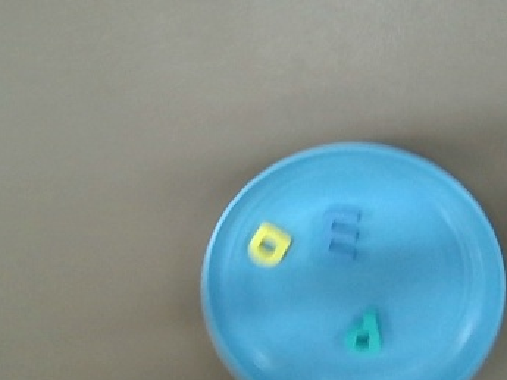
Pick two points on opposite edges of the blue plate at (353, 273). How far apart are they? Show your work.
Actual span ≈ 19.6 cm
Edges: (202, 285), (504, 285)
Apparent span = 504 − 202 = 302 px
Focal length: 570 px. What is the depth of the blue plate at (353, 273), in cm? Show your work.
Distance from the camera = focal length × actual span ÷ apparent span = 570 × 19.6 ÷ 302 = 37.0 cm
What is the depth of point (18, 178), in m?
0.40
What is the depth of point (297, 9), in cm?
35.6
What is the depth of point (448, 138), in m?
0.37
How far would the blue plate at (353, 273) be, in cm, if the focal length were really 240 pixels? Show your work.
Distance from the camera = focal length × actual span ÷ apparent span = 240 × 19.6 ÷ 302 = 15.6 cm
